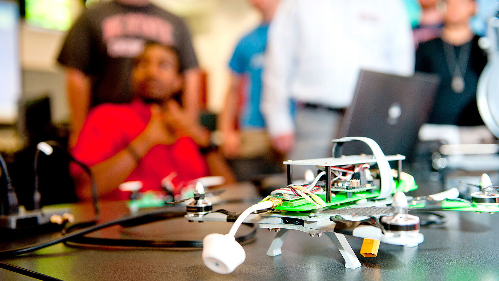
Distance from the spot at pixel (403, 226) to the blurred person in red shirt at (142, 133)? Give it in cm. Answer in a sentence. -> A string stretched from the blurred person in red shirt at (142, 133) to the spot at pixel (403, 226) would measure 151 cm.
Distance from the spot at pixel (495, 74) to the spot at pixel (291, 18)? Give it in cm. Answer in a sentence. -> A string stretched from the spot at pixel (291, 18) to the spot at pixel (495, 74) would measure 108 cm.
By how much does the camera's distance to the spot at pixel (40, 79) exceed its distance to the spot at pixel (403, 226)? Give it in cm. Answer in a sentence. -> How much farther the spot at pixel (40, 79) is than the spot at pixel (403, 226) from the camera: 216 cm.
Which one's further back, the blurred person in red shirt at (142, 133) or the spot at pixel (495, 74)? Answer in a sentence. -> Between the spot at pixel (495, 74) and the blurred person in red shirt at (142, 133), the one that lies farther from the camera is the blurred person in red shirt at (142, 133).
What distance is the spot at pixel (291, 18) from the camera at? Give it in cm. Answer in a sentence. -> Seen from the camera, the spot at pixel (291, 18) lies at a depth of 172 cm.
